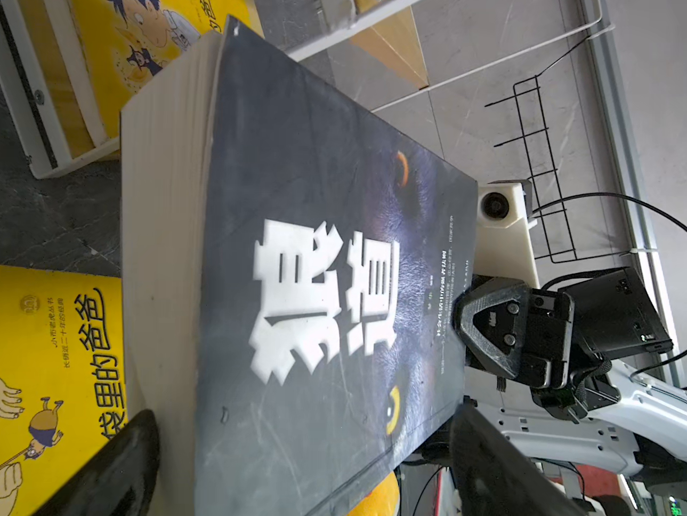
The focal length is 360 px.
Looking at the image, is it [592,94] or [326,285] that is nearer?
[326,285]

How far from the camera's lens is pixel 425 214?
0.612 ft

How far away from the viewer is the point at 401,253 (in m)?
0.166

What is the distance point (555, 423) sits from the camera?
21.65 inches

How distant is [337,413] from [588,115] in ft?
2.571

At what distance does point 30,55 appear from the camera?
17.3cm

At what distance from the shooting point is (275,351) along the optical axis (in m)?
0.102

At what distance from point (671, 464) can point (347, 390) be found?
0.559 metres

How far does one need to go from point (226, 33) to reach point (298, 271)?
0.063 m

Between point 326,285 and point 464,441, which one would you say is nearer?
point 464,441

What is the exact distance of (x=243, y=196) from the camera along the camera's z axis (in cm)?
8.9

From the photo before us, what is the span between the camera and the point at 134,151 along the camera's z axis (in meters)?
0.095

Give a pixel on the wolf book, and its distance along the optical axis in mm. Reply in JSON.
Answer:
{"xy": [312, 188], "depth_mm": 111}

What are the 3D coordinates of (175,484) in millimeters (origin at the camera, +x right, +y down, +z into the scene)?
(-41, 50, 86)

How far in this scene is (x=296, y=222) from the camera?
10.6 centimetres

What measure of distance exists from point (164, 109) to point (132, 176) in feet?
0.072

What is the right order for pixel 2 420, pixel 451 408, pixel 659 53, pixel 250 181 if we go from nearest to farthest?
pixel 250 181 < pixel 2 420 < pixel 451 408 < pixel 659 53

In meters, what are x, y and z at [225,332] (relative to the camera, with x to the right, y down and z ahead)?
(-0.029, 0.017, 0.087)
